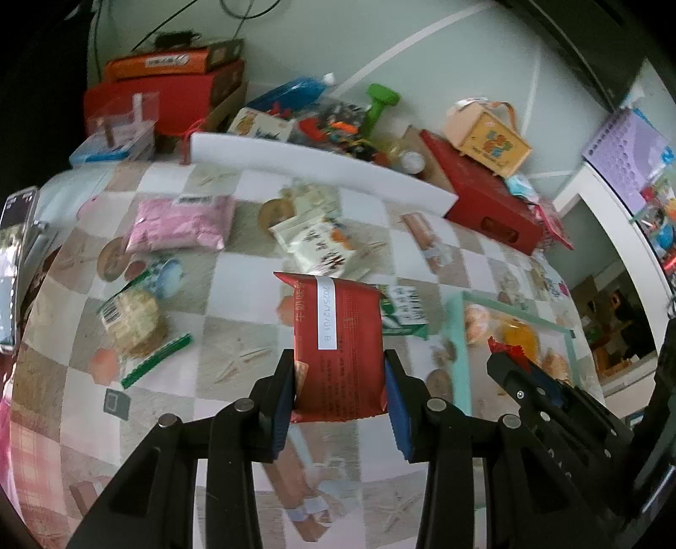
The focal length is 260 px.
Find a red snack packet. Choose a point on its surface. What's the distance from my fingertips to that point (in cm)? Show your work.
Where the fingertips would meet: pixel (336, 359), depth: about 13.1 cm
Red snack packet: pixel (338, 338), depth: about 11.2 cm
Forward = object depth - fingertip depth = 11.2 - 13.1 = -1.9 cm
Right of the fingertips: about 0.1 cm
Down from the fingertips: about -1.4 cm
Total distance = sqrt(forward^2 + right^2 + down^2) = sqrt((-1.9)^2 + 0.1^2 + (-1.4)^2) = 2.4 cm
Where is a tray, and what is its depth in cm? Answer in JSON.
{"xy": [456, 338], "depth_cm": 24.5}
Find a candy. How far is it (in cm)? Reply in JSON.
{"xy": [505, 349], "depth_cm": 14.8}
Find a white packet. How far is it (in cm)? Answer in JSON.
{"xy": [321, 249], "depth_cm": 24.0}
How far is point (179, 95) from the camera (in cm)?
27.6
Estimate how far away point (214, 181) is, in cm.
25.2
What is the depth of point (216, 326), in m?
0.190
